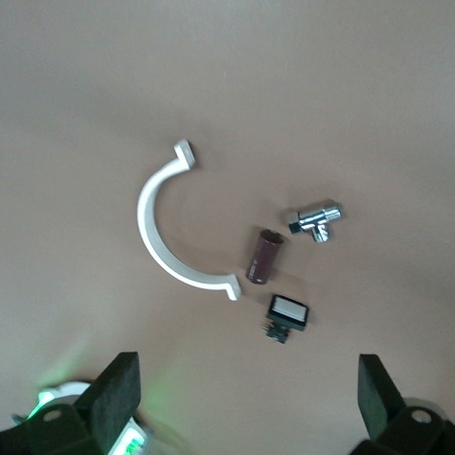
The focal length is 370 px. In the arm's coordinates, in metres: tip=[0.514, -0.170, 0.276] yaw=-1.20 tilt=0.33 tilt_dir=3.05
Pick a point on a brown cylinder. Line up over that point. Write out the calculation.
Brown cylinder: pixel (266, 257)
Going straight down, the gripper lands at: (299, 196)
Gap right in the image: about -0.036 m
Gap up in the image: about -0.067 m
Image right, in the arm's axes = (cos(yaw), sin(yaw)) = (cos(-1.20), sin(-1.20)) = (0.362, -0.932)
Image up, in the arm's axes = (-sin(yaw), cos(yaw)) = (0.932, 0.362)
Move = gap right * image right + gap up * image up = -0.036 * (0.362, -0.932) + (-0.067) * (0.932, 0.362) = (-0.075, 0.009) m
Goal = tip + move = (0.514, -0.170) + (-0.075, 0.009) = (0.439, -0.161) m
Length of the move = sqrt((-0.075)^2 + 0.009^2) = 0.076 m
Lined up already (within 0.02 m)? 0.076 >= 0.02, so no
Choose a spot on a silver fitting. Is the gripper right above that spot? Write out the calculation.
Silver fitting: pixel (316, 220)
Going straight down, the gripper lands at: (299, 196)
Gap right in the image: about 0.020 m
Gap up in the image: about -0.022 m
Image right, in the arm's axes = (cos(yaw), sin(yaw)) = (cos(-1.20), sin(-1.20)) = (0.362, -0.932)
Image up, in the arm's axes = (-sin(yaw), cos(yaw)) = (0.932, 0.362)
Move = gap right * image right + gap up * image up = 0.020 * (0.362, -0.932) + (-0.022) * (0.932, 0.362) = (-0.013, -0.027) m
Goal = tip + move = (0.514, -0.170) + (-0.013, -0.027) = (0.501, -0.197) m
Length of the move = sqrt((-0.013)^2 + (-0.027)^2) = 0.030 m
Lined up (within 0.02 m)? 0.030 >= 0.02, so no
